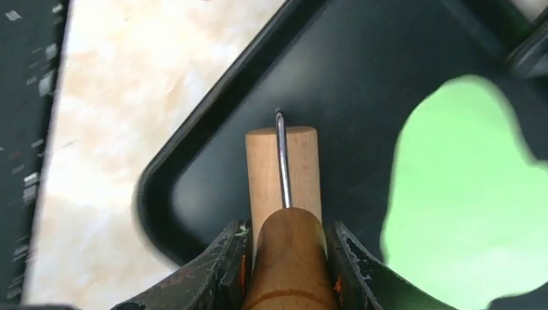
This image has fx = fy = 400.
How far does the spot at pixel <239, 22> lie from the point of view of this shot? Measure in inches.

9.4 inches

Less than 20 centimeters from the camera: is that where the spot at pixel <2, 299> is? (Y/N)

N

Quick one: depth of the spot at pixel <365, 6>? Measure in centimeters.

23.8 centimeters

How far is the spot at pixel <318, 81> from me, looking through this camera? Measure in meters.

0.244 meters

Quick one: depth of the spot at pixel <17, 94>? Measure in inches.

9.5 inches

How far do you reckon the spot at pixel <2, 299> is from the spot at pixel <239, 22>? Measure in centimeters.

22.7 centimeters

